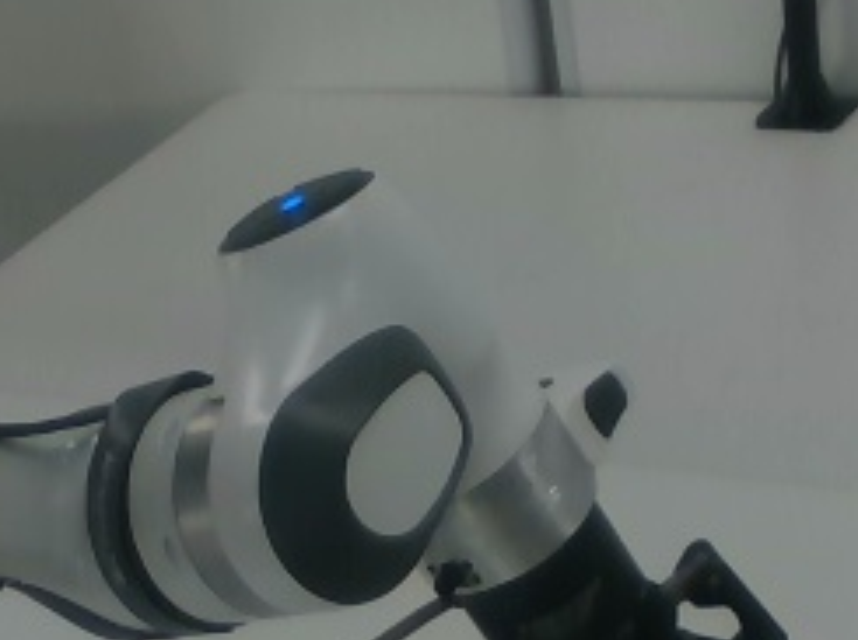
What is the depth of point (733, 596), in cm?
94.3
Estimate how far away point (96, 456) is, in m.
0.837
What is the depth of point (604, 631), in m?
0.910
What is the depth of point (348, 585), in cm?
79.2
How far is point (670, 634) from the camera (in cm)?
94.8
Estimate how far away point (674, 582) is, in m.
0.947
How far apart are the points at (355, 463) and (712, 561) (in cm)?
23.1
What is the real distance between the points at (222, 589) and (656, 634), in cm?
23.2
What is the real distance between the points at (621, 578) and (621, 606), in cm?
1.2
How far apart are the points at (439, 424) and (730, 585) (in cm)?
19.8
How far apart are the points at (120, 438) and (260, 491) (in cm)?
8.7
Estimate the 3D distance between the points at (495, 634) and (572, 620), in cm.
3.6
